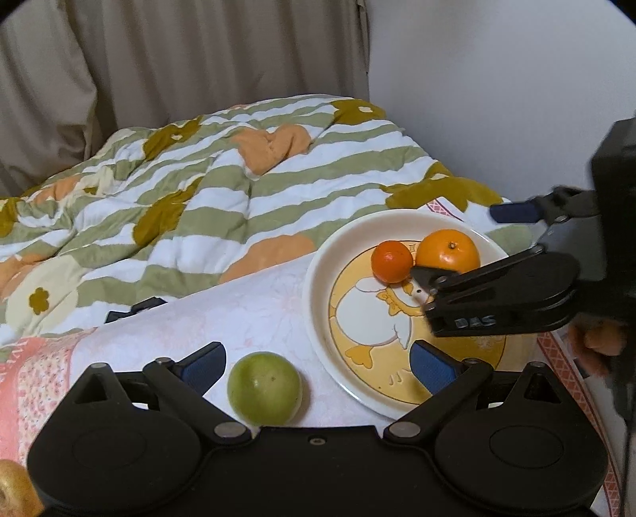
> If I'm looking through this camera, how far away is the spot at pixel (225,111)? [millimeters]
961 millimeters
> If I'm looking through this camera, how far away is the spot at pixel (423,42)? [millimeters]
677 millimeters
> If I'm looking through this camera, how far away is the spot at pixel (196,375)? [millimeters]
111 millimeters
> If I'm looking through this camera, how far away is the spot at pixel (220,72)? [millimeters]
952 millimeters
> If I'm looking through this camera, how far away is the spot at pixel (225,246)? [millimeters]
535 millimeters
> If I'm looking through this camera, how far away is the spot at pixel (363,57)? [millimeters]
976 millimeters
